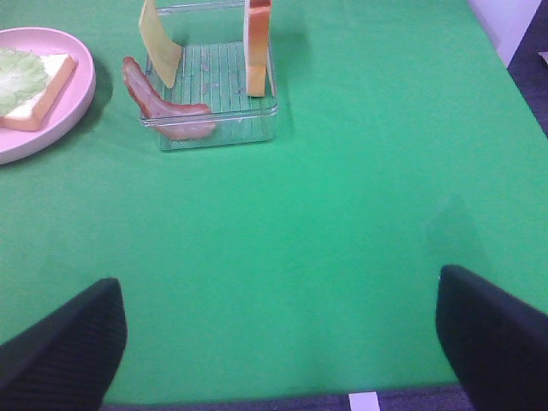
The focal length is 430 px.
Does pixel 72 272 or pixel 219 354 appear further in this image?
pixel 72 272

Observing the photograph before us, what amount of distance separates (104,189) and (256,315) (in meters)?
0.20

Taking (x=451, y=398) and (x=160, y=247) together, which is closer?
(x=451, y=398)

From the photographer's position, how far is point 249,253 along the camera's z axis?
1.209ft

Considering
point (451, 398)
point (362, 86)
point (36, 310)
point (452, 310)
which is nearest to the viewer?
point (452, 310)

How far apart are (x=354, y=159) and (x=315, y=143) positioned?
1.74 inches

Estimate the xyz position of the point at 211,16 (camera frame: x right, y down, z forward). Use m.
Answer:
(-0.077, -0.212, 0.526)

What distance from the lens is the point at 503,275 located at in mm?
350

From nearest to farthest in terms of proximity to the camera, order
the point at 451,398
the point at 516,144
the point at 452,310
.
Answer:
the point at 452,310 < the point at 451,398 < the point at 516,144

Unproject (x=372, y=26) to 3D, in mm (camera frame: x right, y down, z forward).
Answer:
(126, -208, 551)

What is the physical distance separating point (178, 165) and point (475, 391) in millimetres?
363

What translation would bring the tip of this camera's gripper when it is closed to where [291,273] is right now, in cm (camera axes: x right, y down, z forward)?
(1.5, 3.8, 23.6)

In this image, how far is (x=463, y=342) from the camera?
0.11 meters

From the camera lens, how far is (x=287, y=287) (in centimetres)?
35.0

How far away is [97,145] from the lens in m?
0.45

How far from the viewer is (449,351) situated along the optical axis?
0.11 m

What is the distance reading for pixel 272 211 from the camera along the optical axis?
0.39 metres

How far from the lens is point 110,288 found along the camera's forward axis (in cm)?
11.0

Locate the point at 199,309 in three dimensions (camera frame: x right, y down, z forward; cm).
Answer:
(-5.9, 9.5, 34.2)

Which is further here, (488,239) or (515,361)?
(488,239)

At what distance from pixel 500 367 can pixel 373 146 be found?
1.168ft

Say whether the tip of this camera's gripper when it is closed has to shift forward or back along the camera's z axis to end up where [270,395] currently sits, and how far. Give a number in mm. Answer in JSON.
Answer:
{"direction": "forward", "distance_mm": 185}

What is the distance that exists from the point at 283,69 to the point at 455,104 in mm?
196

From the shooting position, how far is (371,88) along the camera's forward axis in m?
0.48

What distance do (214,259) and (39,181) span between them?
197 mm

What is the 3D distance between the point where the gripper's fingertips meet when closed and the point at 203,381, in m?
0.23

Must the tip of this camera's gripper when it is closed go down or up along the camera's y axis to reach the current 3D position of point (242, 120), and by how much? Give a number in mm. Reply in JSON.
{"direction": "up", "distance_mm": 101}
